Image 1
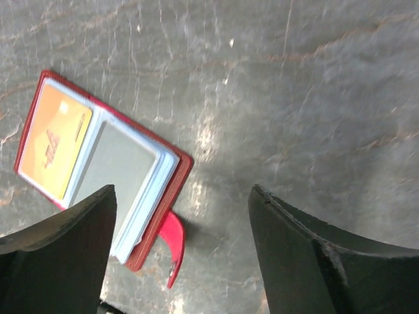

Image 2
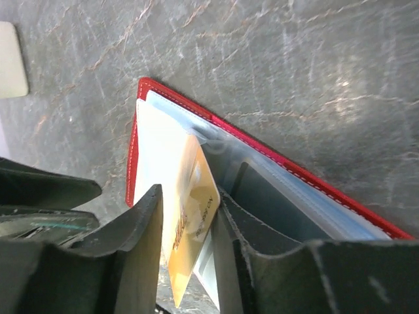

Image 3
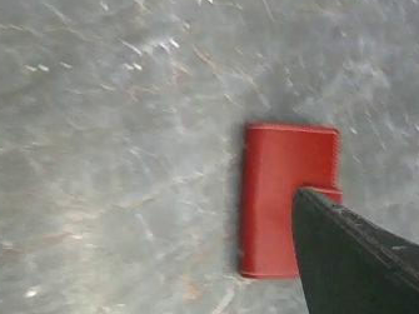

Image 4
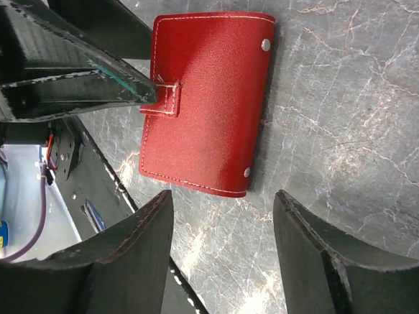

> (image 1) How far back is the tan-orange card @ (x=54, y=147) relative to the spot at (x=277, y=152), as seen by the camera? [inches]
2.1
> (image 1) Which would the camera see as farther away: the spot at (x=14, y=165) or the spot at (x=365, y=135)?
spot at (x=14, y=165)
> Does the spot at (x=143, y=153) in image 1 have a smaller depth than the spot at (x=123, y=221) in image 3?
Yes.
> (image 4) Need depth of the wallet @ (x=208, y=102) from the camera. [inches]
7.2
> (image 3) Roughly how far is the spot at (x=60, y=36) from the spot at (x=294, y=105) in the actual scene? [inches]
7.1
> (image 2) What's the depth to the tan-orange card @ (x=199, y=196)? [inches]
5.1
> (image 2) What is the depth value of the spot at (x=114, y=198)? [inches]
9.7
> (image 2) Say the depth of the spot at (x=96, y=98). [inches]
8.9
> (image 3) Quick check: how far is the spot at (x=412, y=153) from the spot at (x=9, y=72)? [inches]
13.1
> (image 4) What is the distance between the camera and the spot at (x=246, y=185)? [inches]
7.3
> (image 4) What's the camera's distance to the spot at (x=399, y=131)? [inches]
5.2
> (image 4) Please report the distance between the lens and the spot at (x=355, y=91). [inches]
5.7
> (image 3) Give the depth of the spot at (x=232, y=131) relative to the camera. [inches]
14.9
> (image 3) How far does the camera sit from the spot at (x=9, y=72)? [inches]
11.7
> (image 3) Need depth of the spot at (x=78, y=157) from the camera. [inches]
12.7
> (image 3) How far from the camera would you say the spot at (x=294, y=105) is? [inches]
16.0
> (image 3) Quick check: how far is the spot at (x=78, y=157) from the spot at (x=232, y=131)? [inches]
4.4
